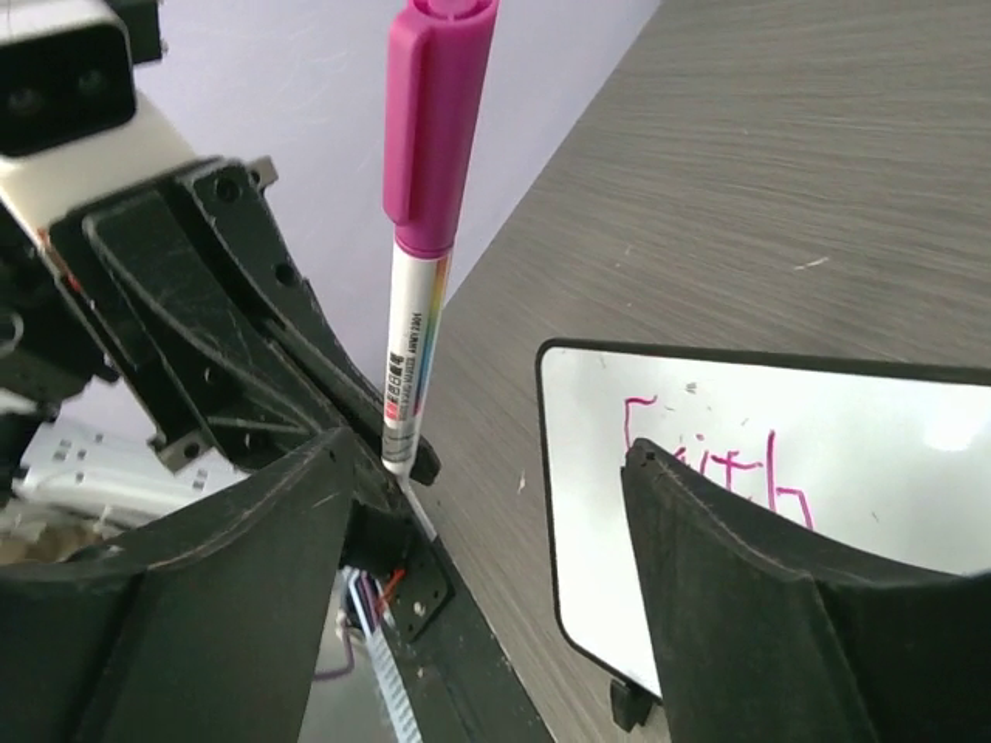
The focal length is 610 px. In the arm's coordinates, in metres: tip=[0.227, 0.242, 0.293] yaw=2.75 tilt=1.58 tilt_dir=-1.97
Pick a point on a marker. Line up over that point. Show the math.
Marker: pixel (438, 37)
Spot straight below the gripper: (868, 666)
Error right in the picture ≈ 0.063 m (measured in the arm's xy plane; from this camera angle, the point appears left of the landing spot)
Error up in the picture ≈ -0.006 m (measured in the arm's xy plane; from this camera angle, the point appears above the landing spot)
Picture right, in the arm's axes = (cos(yaw), sin(yaw)) = (cos(2.75), sin(2.75)) = (-0.924, 0.382)
Picture up, in the arm's axes = (-sin(yaw), cos(yaw)) = (-0.382, -0.924)
Move = error right × picture right + error up × picture up = 0.063 × (-0.924, 0.382) + (-0.006) × (-0.382, -0.924) = (-0.056, 0.030) m
Goal = tip + move = (0.227, 0.242) + (-0.056, 0.030) = (0.171, 0.272) m
Distance to move = √((-0.056)² + 0.030²) = 0.064 m
Lined up before moving (within 0.02 m)? 0.064 ≥ 0.02, so no
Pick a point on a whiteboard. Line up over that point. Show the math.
Whiteboard: pixel (875, 463)
Spot straight below the gripper: (868, 666)
Error right in the picture ≈ 0.058 m
Error up in the picture ≈ 0.038 m
Picture right, in the arm's axes = (cos(yaw), sin(yaw)) = (cos(2.75), sin(2.75)) = (-0.924, 0.382)
Picture up, in the arm's axes = (-sin(yaw), cos(yaw)) = (-0.382, -0.924)
Move = error right × picture right + error up × picture up = 0.058 × (-0.924, 0.382) + 0.038 × (-0.382, -0.924) = (-0.068, -0.013) m
Goal = tip + move = (0.227, 0.242) + (-0.068, -0.013) = (0.159, 0.229) m
Distance to move = √((-0.068)² + (-0.013)²) = 0.069 m
Lined up before moving (within 0.02 m)? 0.069 ≥ 0.02, so no
